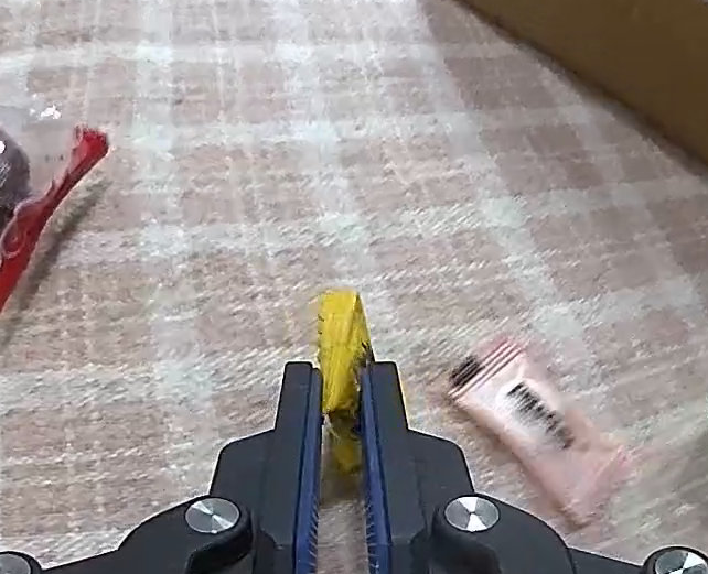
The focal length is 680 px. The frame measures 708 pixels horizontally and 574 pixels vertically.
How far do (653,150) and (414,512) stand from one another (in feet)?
0.623

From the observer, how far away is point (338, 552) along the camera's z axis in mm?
132

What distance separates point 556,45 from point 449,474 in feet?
0.640

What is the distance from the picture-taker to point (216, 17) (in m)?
0.222

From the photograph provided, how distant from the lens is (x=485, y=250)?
0.605 feet

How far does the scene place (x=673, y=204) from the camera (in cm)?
21.1

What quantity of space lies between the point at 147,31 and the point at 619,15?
0.163 m

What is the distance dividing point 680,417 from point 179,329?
0.428 ft

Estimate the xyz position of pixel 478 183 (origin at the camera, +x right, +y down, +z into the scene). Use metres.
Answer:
(0.037, -0.031, 0.199)

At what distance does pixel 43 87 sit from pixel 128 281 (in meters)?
0.078

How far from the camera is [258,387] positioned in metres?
0.150

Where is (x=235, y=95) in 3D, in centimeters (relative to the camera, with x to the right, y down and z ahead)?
(-3.7, -5.9, 20.0)

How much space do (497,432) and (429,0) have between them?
0.179 m

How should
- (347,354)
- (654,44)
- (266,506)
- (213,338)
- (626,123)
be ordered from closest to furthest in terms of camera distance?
(266,506) < (347,354) < (213,338) < (654,44) < (626,123)

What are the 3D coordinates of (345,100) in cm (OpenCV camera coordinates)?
(-0.3, -5.9, 20.9)

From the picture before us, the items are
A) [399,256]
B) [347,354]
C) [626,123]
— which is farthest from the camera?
[626,123]

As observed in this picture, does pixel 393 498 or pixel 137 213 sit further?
pixel 137 213

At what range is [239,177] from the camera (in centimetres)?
18.3

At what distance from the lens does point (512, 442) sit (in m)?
0.151

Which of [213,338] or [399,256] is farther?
[399,256]

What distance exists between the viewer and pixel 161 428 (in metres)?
0.140

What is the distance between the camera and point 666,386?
169mm
